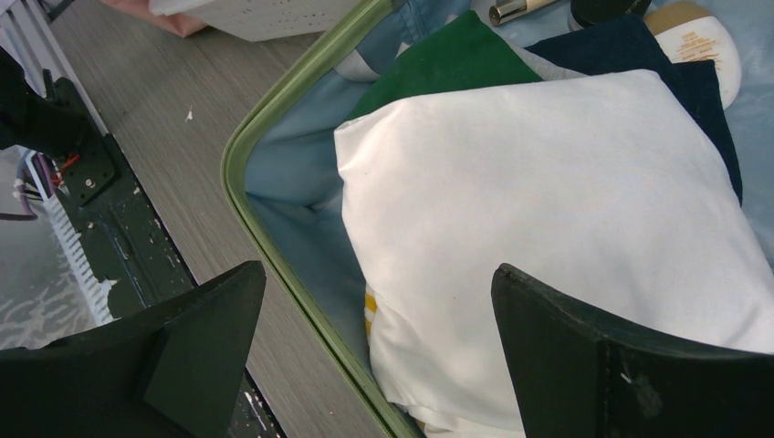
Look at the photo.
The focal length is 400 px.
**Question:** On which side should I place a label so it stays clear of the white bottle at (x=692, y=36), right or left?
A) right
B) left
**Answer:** B) left

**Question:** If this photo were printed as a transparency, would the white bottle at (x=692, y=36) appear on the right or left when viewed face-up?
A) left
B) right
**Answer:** B) right

